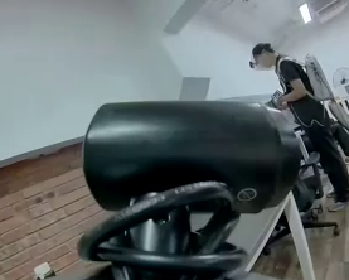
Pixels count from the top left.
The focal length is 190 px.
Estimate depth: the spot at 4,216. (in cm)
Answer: I'd say 67.2 cm.
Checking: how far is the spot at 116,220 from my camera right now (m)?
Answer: Close to 0.074 m.
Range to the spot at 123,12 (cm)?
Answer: The depth is 176.0 cm.
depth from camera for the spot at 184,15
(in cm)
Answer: 153.7 cm, roughly.
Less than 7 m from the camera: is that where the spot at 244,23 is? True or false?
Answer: true
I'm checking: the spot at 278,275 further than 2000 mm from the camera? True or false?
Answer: false
